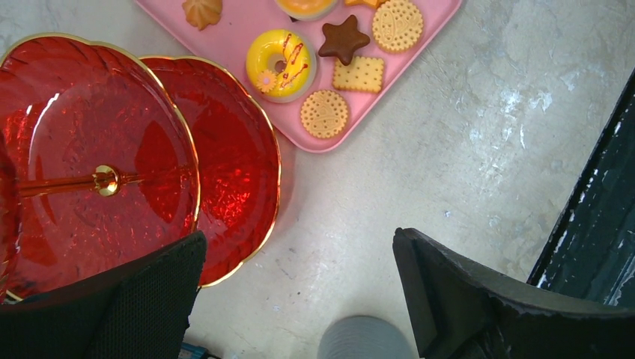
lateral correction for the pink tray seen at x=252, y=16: Left.
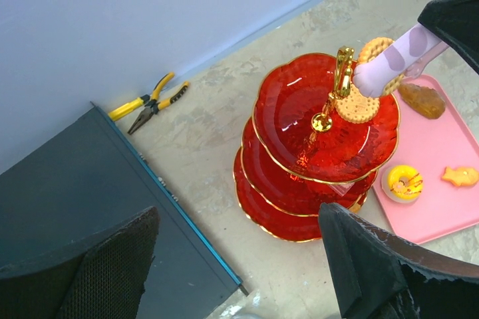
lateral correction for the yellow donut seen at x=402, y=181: Right.
